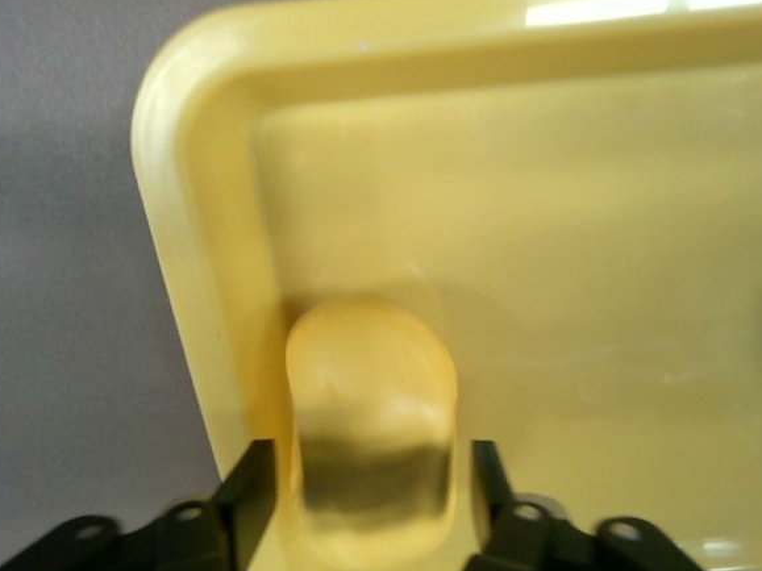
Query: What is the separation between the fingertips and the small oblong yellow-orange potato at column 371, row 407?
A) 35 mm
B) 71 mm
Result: A)
